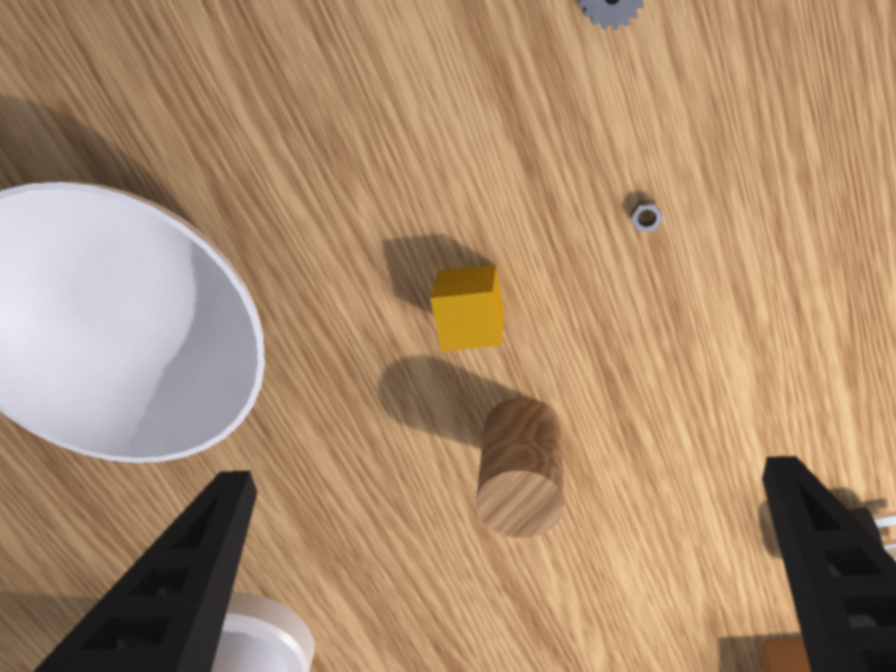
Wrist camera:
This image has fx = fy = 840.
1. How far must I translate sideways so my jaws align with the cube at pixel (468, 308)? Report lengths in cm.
left by 2.4
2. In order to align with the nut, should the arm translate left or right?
right
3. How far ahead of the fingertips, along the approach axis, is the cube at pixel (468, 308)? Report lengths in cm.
22.4
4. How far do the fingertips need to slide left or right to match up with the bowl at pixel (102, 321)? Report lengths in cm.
left by 21.0
